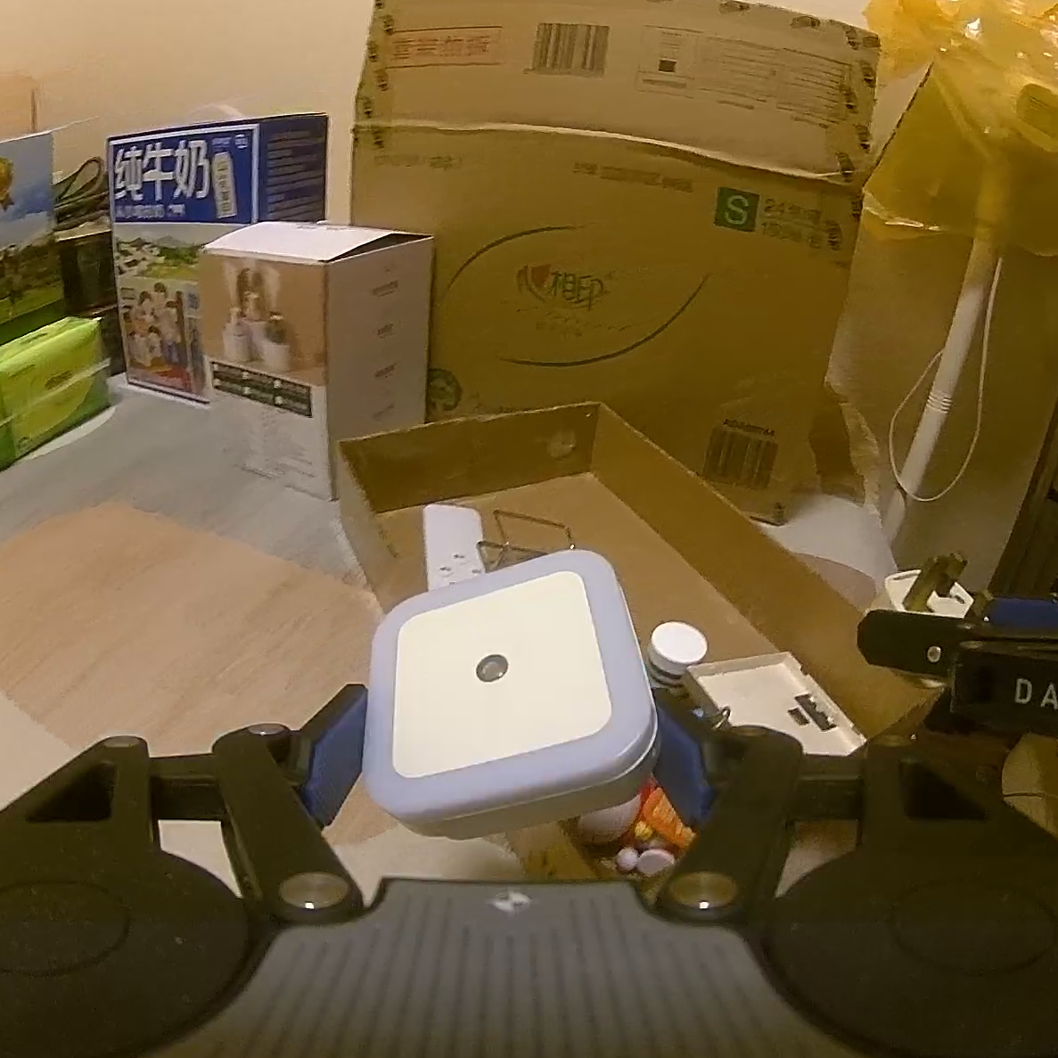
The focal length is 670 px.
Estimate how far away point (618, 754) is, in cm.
11.4
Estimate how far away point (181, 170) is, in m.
0.470
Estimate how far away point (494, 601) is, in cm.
15.2
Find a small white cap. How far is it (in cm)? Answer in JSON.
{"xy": [677, 643], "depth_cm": 34.1}
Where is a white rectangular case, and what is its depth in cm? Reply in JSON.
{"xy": [774, 701], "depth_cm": 34.1}
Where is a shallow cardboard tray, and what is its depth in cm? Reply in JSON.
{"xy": [716, 518], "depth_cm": 41.5}
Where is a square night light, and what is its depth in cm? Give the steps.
Position in the image: (506, 692)
Endpoints: (365, 739), (643, 663)
Span in pixels = sqrt((643 - 365)**2 + (739 - 663)**2) = 288 px
Physical span ~ 5.9 cm
Depth = focal length * physical span / span in pixels = 670 * 5.9 / 288 = 13.7 cm
